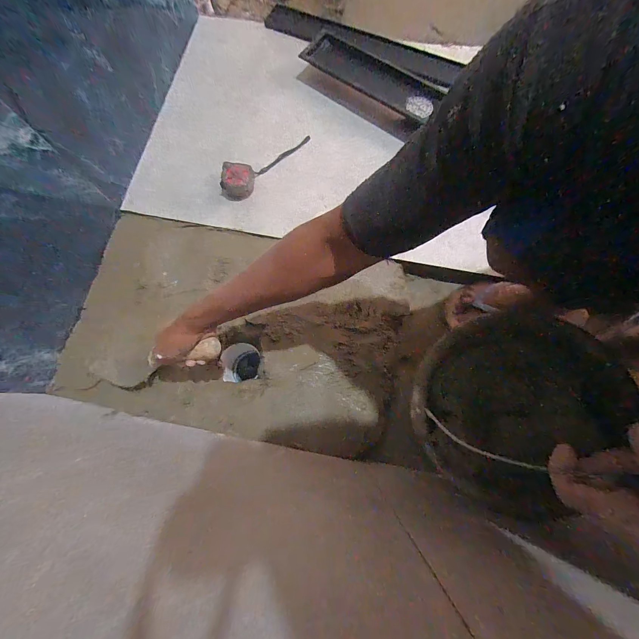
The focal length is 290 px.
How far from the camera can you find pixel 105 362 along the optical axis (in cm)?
55.4

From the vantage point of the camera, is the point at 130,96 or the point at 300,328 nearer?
the point at 300,328

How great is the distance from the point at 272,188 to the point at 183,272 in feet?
0.869

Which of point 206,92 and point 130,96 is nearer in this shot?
point 130,96

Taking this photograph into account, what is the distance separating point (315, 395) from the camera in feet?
1.797

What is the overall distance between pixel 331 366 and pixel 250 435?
18.9cm

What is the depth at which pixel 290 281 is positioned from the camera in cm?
37.9

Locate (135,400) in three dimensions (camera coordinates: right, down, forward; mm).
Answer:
(-333, 147, 530)

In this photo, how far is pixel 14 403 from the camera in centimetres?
46.7

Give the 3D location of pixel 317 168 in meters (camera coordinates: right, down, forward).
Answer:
(-0.006, -0.346, 0.668)

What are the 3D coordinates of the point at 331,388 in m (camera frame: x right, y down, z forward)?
(0.022, 0.130, 0.551)

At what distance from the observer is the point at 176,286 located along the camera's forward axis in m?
0.609

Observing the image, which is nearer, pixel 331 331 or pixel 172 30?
pixel 331 331

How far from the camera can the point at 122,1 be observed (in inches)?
22.28

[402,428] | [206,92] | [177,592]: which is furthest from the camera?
[206,92]

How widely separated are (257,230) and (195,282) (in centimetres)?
17.1

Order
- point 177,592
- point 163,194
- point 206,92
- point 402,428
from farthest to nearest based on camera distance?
1. point 206,92
2. point 163,194
3. point 402,428
4. point 177,592

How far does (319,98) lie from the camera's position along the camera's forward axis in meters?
0.737

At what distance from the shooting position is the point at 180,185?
25.75 inches

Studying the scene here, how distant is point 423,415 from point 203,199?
2.027ft

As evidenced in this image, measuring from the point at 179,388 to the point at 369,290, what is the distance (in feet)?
1.357

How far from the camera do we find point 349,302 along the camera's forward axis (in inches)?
23.12

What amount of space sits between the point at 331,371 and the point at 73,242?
543mm
